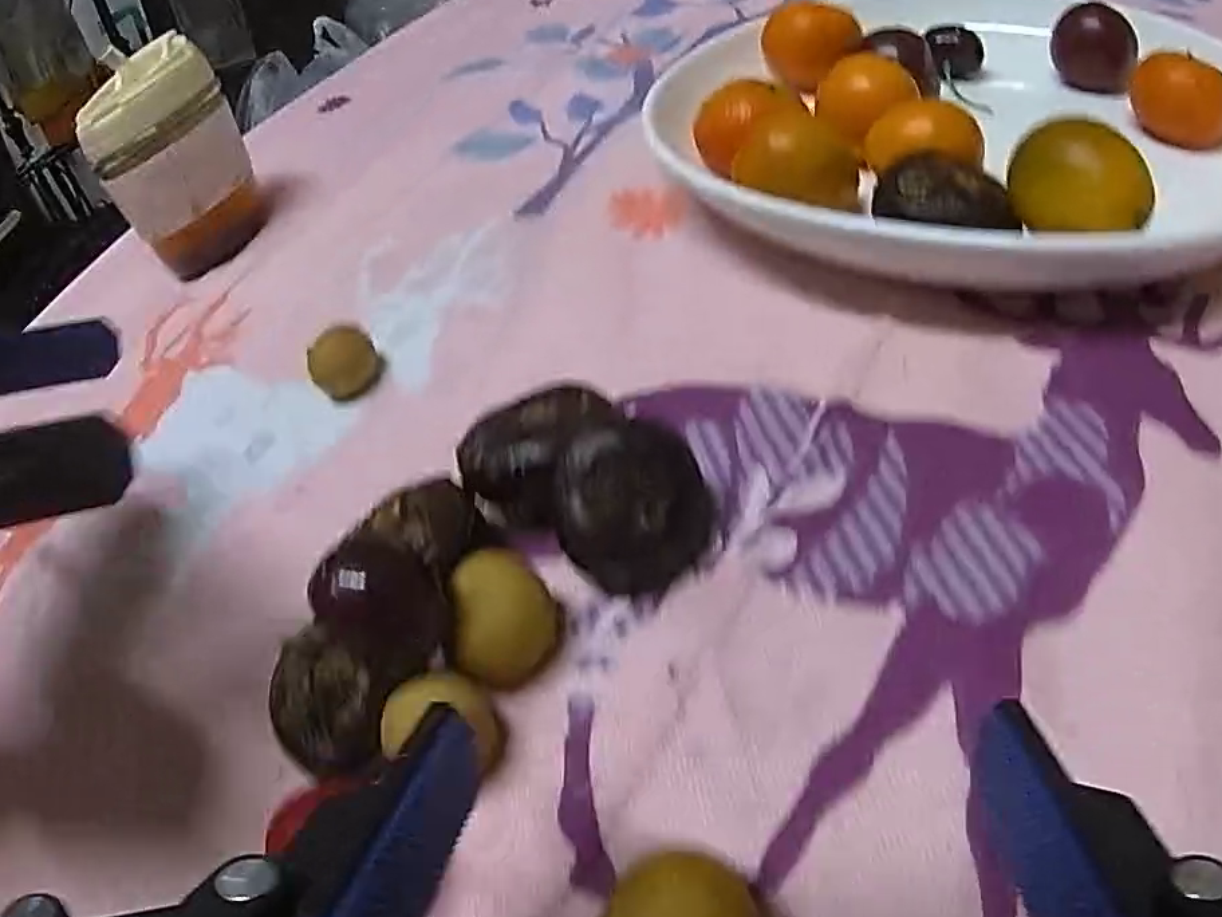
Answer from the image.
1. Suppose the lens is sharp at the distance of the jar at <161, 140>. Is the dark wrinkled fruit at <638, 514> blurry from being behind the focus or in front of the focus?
in front of the focus
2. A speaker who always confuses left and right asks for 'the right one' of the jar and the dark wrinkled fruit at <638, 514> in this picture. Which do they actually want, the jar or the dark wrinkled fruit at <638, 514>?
the jar
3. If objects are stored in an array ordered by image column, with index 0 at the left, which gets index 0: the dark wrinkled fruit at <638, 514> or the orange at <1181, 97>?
the dark wrinkled fruit
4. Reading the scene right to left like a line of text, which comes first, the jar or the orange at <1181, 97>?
the orange
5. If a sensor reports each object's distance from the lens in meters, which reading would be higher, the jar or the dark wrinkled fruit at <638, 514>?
the jar
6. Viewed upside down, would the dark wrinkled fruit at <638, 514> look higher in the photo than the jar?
yes
